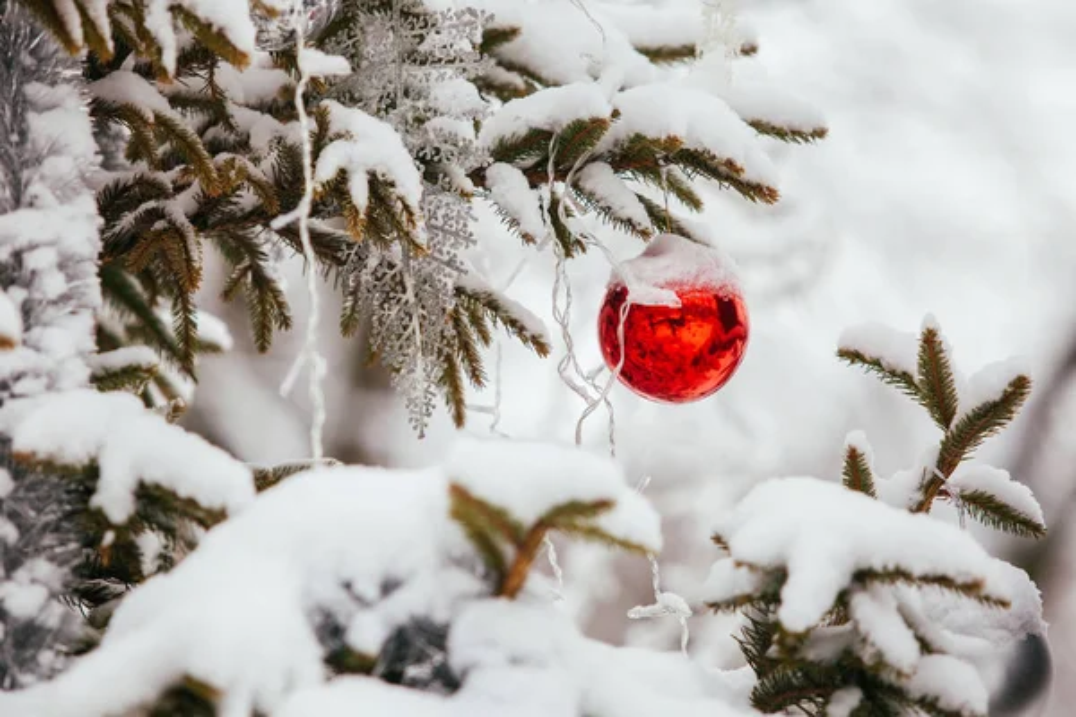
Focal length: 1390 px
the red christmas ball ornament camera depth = 74.9 cm.
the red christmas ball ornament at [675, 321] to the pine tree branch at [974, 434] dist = 17.6 cm.
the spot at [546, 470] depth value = 46.7 cm.
